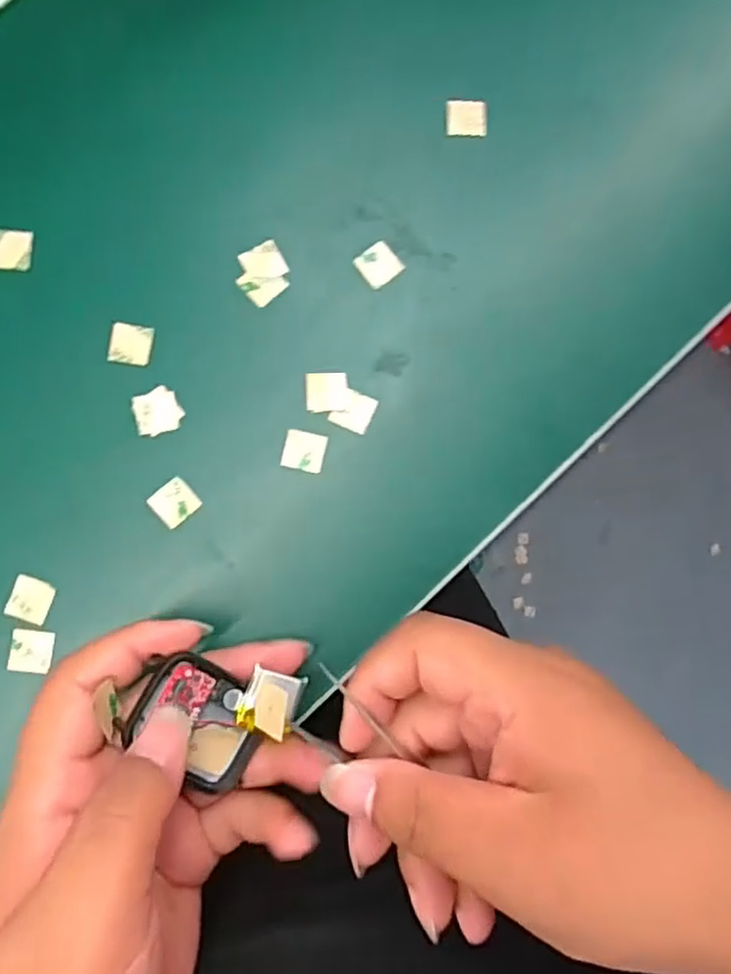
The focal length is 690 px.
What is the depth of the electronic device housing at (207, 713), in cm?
23.5
